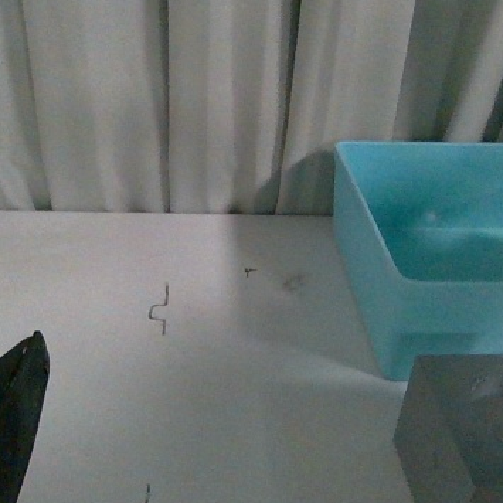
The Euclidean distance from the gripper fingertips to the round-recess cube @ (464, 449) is 23.5 cm.
